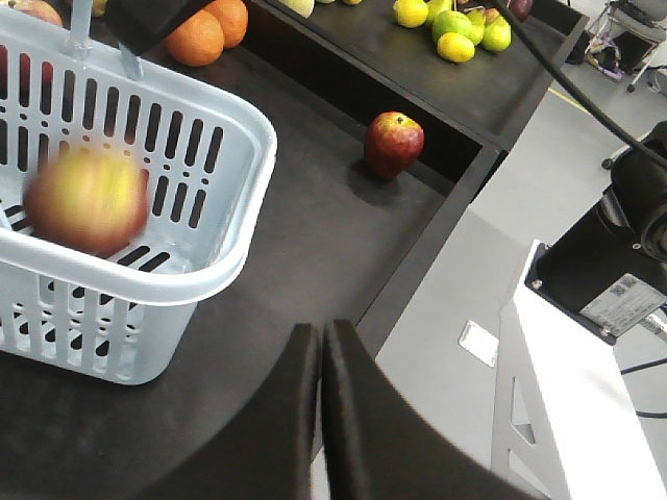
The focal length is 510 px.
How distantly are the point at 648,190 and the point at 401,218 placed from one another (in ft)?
0.926

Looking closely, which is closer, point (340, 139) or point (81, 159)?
point (81, 159)

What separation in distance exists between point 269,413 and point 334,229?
1.666ft

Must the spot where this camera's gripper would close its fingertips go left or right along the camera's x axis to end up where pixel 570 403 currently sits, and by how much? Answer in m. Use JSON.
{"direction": "right", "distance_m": 0.187}

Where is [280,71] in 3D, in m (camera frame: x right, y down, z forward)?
(-0.066, -0.245, 0.795)

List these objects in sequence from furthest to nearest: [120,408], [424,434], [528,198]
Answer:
[528,198] → [120,408] → [424,434]

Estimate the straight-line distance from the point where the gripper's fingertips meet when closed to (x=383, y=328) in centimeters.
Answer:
29.6

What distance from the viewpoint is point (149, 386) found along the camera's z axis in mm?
382

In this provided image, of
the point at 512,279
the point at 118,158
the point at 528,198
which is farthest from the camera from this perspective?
the point at 528,198

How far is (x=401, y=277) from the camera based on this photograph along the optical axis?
1.495 ft

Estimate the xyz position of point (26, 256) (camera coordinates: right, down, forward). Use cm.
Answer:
(-14.5, 1.3, 25.3)

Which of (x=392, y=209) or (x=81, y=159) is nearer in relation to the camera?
(x=81, y=159)

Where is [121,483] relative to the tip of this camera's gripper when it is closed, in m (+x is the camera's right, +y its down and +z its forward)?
(-0.129, 0.132, 0.211)

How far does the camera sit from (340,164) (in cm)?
68.2

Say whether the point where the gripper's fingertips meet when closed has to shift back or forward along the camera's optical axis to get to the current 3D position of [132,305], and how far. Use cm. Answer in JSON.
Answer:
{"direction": "forward", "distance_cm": 22.7}

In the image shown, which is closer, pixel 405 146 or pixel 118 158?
pixel 118 158

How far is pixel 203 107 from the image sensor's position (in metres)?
0.395

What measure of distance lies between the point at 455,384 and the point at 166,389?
1.199 m

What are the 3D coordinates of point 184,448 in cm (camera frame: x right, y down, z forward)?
(-9.6, 15.2, 36.0)

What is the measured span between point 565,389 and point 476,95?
724mm

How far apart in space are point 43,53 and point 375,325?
1.060 ft

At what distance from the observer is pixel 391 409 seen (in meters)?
0.080

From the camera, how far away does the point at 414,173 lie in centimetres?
72.5

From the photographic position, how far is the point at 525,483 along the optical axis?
38.9cm

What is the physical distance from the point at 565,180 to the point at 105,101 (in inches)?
105.83

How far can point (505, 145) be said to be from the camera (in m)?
0.726

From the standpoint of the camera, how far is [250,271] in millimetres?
498
